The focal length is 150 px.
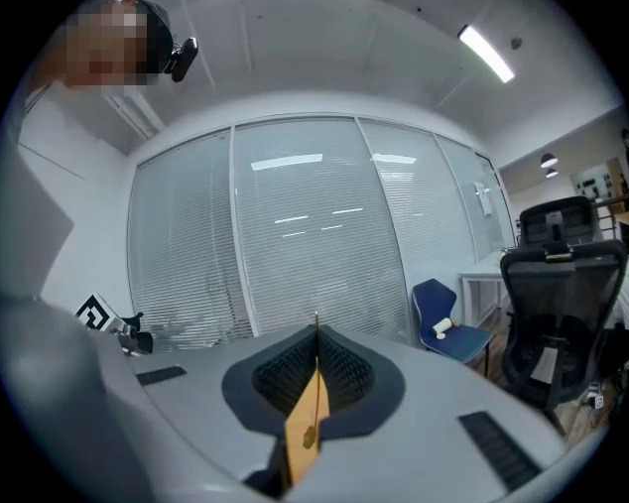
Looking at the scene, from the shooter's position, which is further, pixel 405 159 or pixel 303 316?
pixel 405 159

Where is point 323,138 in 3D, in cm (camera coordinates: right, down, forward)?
(7.5, -93.2, 106.5)

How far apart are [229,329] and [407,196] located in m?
1.659

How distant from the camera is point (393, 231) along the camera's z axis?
3.407 feet

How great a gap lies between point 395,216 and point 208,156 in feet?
5.099

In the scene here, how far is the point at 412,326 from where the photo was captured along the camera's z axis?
970 mm

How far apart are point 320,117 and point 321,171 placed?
2.023ft

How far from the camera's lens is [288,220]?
95.8 cm

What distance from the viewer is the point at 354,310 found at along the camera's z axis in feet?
3.099

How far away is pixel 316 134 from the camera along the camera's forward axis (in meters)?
1.064

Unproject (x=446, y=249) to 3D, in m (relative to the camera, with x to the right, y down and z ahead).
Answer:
(1.196, -0.020, 1.092)

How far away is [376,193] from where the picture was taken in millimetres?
1057

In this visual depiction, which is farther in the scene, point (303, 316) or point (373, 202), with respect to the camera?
point (373, 202)

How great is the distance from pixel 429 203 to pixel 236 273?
1.642 meters

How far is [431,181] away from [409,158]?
12.16 inches

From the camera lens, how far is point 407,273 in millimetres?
1008

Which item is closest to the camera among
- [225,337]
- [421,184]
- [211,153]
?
[225,337]

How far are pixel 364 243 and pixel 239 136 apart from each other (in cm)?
131.4

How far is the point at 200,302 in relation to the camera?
83.7 centimetres

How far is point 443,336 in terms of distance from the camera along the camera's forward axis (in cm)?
75.8

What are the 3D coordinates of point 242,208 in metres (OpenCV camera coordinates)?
(-0.482, -0.286, 0.932)

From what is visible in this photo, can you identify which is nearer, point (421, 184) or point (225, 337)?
point (225, 337)

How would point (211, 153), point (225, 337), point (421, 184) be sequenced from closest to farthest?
1. point (225, 337)
2. point (211, 153)
3. point (421, 184)
